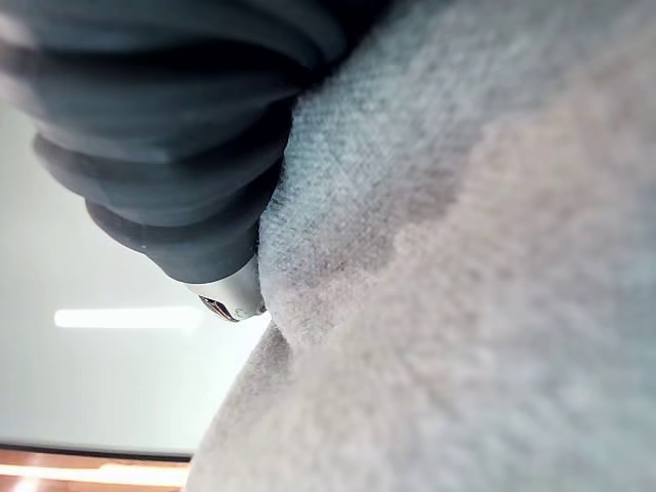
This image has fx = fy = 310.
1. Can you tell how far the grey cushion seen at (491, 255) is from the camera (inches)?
1.8 inches
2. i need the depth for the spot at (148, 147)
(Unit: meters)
0.041 meters
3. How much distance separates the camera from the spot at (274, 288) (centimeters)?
9.3 centimeters
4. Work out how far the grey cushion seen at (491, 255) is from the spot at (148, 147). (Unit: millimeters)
51 millimeters
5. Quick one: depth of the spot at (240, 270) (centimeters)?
9.1 centimeters
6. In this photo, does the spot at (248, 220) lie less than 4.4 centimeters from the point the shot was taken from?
No
